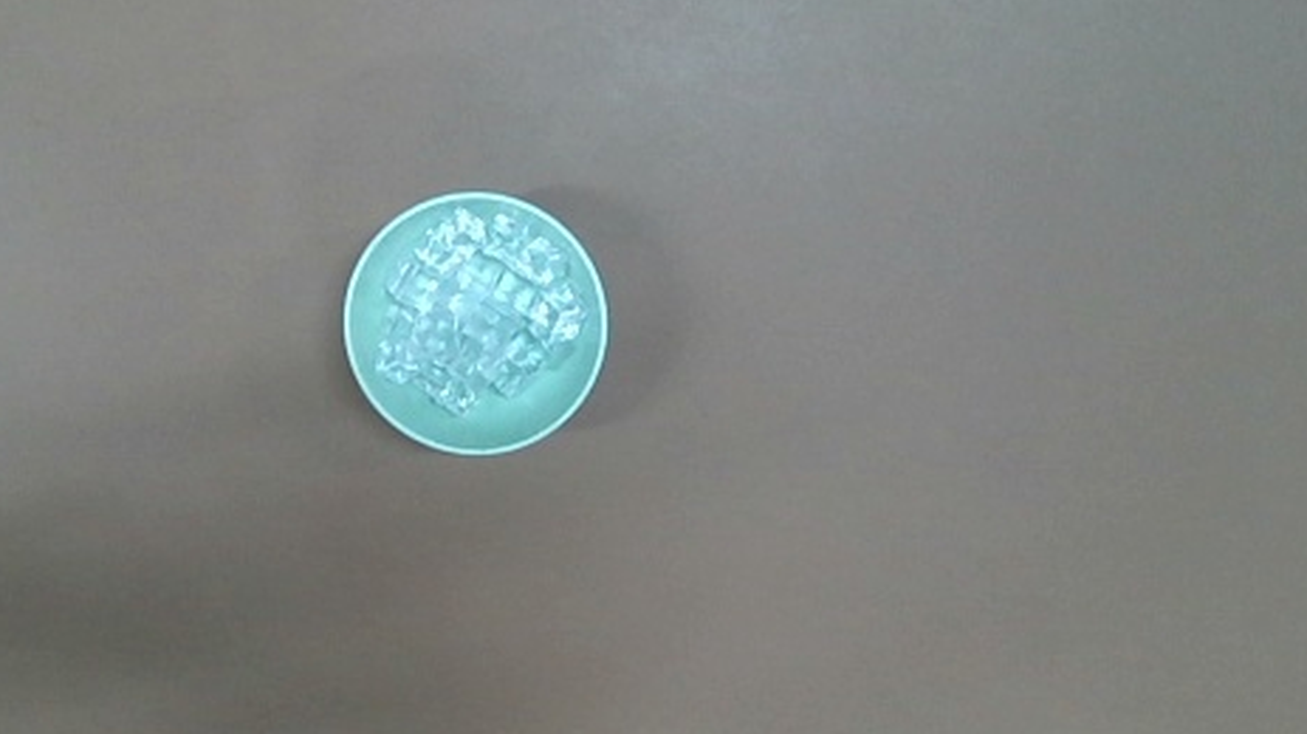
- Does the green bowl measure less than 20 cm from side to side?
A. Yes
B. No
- A.
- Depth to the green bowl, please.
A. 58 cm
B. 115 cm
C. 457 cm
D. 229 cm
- A.
